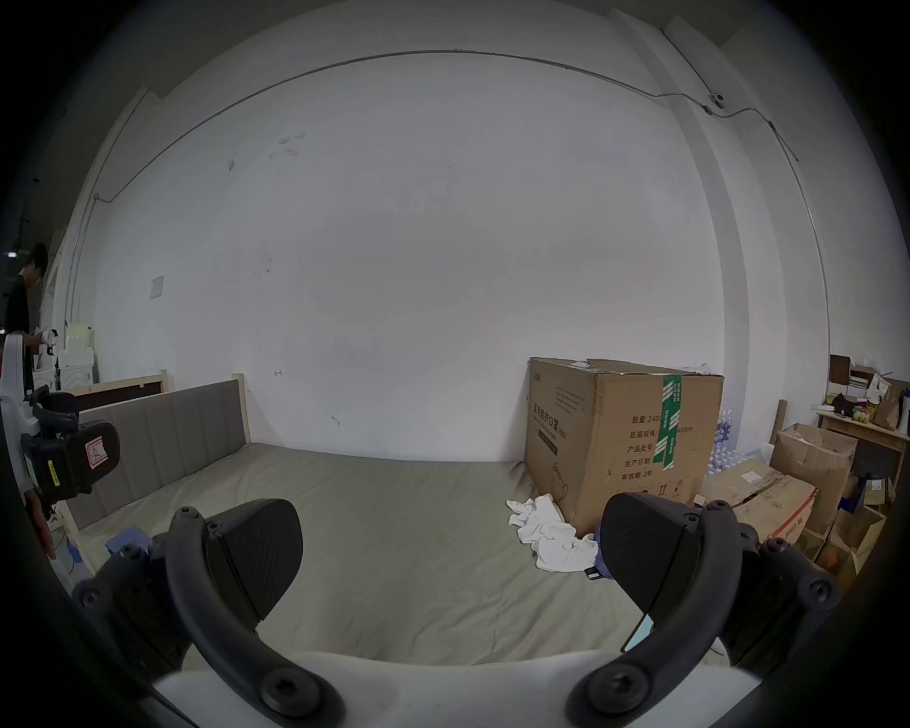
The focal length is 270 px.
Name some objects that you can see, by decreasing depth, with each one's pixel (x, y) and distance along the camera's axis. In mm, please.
1. white cloth: [541, 525]; 661 mm
2. large brown cardboard box: [598, 430]; 600 mm

